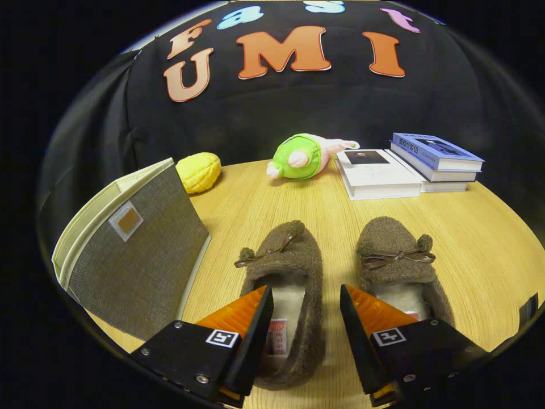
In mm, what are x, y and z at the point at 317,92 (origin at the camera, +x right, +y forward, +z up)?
(147, 578, 499)

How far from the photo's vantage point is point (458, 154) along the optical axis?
24.5 centimetres

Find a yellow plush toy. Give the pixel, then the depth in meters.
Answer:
(198,172), 0.509 meters

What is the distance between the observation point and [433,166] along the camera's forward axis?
27.3cm

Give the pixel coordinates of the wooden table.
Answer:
[483,243]

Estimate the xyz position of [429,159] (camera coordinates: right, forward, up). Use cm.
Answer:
(32.8, 28.3, 11.8)

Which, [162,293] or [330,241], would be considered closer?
[162,293]

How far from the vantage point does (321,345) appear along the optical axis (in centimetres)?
12.9

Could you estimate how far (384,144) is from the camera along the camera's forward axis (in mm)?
640

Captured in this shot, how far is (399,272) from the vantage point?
11.1 centimetres

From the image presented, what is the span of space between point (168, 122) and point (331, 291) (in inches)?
40.45

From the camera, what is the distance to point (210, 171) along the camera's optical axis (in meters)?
0.536

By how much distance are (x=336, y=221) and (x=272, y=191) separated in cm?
20.2

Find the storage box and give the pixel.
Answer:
(134, 250)

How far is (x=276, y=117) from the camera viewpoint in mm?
676

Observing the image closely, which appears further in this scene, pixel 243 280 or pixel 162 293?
pixel 243 280

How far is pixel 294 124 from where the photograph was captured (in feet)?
2.229

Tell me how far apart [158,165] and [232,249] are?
0.189 metres

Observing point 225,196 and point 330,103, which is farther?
point 330,103

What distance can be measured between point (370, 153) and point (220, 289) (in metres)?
0.546
